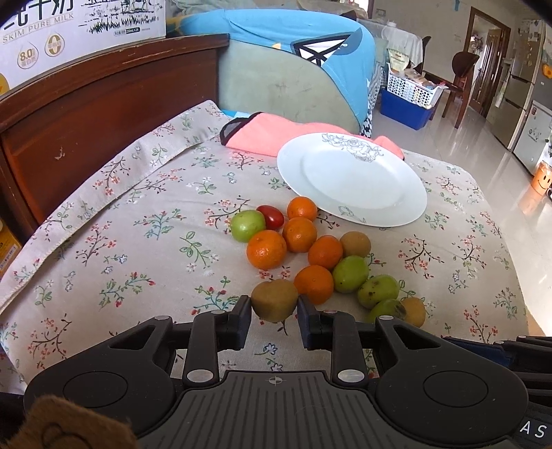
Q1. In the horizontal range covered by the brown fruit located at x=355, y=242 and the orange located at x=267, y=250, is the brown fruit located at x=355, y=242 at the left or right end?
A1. right

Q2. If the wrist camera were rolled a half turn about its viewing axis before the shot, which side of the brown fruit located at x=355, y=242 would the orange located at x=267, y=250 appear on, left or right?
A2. right

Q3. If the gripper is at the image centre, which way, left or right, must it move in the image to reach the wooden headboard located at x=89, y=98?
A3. left

